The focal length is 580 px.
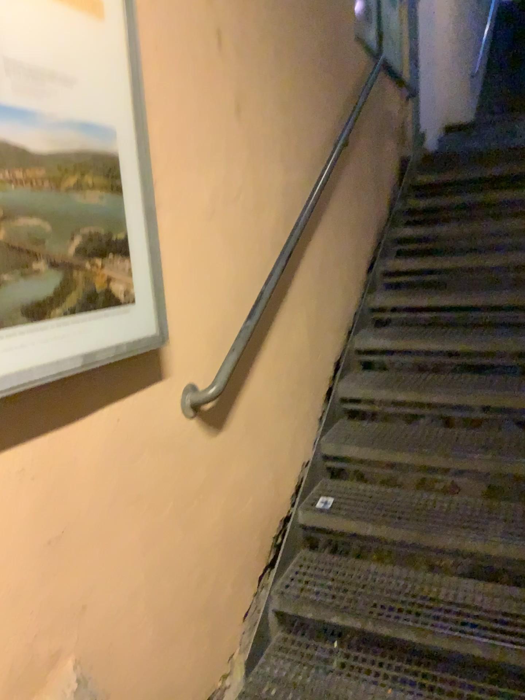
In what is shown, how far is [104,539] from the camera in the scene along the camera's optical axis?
133 cm

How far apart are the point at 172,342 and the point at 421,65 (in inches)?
152

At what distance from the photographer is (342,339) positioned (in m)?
2.79

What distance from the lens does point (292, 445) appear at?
2295 millimetres

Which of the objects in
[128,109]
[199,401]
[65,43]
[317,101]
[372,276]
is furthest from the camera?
[372,276]

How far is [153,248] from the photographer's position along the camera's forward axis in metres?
1.37

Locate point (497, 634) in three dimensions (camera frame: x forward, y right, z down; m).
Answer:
(1.76, 0.72, 0.89)

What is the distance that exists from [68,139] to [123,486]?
2.59 feet

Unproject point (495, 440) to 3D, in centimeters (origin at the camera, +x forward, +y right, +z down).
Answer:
(220, 89, 37)

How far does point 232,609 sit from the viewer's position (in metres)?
1.89

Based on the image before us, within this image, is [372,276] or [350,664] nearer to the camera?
[350,664]

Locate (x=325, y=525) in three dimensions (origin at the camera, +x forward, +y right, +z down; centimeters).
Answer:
(205, 23, 65)

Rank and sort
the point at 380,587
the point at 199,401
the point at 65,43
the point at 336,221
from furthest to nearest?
1. the point at 336,221
2. the point at 380,587
3. the point at 199,401
4. the point at 65,43

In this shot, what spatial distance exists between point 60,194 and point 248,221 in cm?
92

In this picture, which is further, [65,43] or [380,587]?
[380,587]

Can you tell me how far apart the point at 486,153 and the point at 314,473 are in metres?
2.72

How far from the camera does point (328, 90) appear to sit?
8.82 feet

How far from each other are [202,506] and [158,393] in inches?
16.1

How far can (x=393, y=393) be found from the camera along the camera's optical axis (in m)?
2.55

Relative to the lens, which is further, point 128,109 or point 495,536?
point 495,536

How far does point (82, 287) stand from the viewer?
1192mm

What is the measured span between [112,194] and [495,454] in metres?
1.67

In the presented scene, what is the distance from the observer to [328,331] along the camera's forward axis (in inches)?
104
